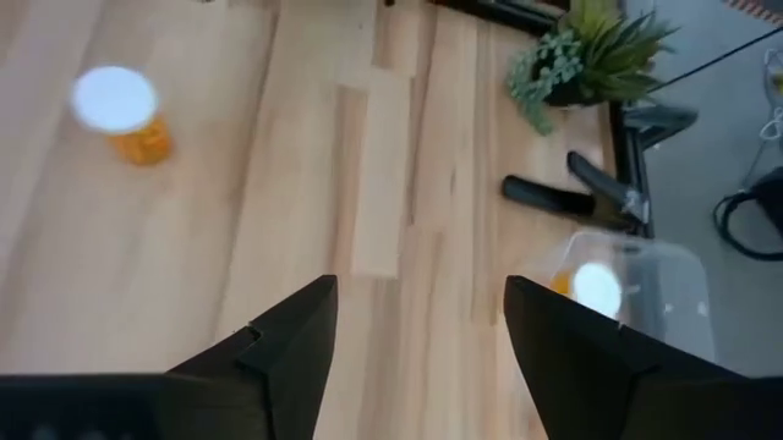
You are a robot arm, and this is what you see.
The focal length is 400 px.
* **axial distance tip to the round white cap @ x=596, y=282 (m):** 0.177
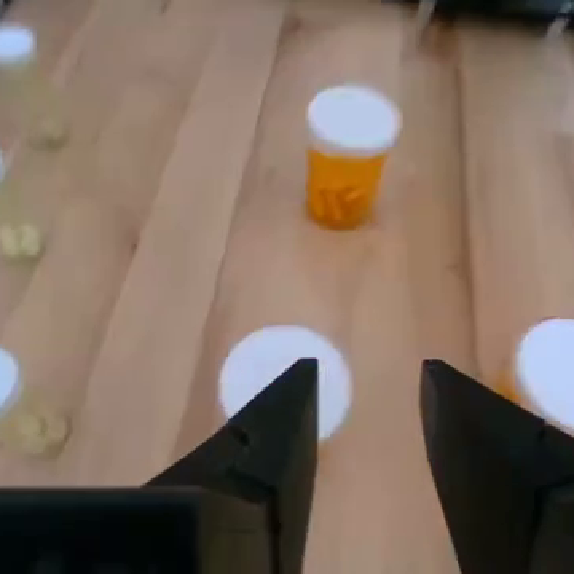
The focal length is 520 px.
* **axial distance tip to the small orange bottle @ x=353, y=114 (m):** 0.169
